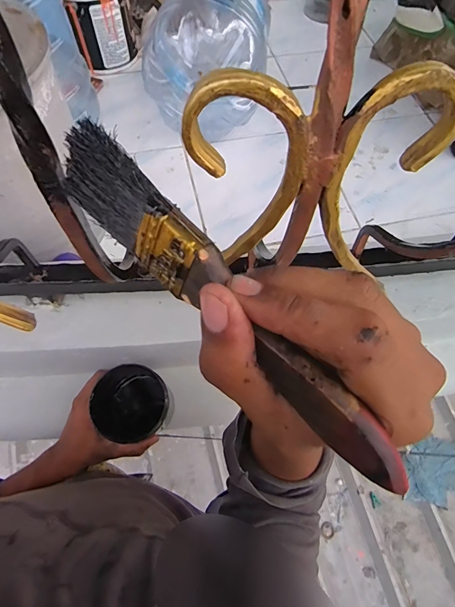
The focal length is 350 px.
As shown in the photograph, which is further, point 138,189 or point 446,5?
point 446,5

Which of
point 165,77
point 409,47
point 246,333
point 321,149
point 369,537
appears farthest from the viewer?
point 369,537

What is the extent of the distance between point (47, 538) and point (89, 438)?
0.599ft

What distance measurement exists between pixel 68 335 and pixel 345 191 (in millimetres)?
595

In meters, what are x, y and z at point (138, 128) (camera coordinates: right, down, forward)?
(-0.202, -0.399, 0.793)

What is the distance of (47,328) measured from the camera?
455 mm

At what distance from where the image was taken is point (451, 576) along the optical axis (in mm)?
1408

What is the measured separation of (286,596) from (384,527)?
1.370 meters

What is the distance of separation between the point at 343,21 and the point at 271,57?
1024 mm

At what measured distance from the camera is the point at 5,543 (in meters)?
0.264

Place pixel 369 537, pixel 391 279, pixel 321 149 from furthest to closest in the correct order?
pixel 369 537 > pixel 391 279 > pixel 321 149

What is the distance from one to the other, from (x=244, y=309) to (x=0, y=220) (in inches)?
18.94

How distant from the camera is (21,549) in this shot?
263mm

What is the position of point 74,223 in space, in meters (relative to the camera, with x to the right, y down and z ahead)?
(-0.077, -0.040, 0.175)

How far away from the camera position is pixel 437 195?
0.702 meters

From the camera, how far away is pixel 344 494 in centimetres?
138.8

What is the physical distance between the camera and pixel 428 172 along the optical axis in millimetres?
734

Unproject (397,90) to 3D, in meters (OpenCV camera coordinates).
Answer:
(0.066, -0.082, 0.134)

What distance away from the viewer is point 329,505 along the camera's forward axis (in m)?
1.389

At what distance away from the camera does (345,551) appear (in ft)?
4.505

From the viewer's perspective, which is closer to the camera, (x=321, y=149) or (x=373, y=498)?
(x=321, y=149)

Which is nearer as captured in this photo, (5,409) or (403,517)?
(5,409)

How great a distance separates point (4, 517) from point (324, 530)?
4.603ft
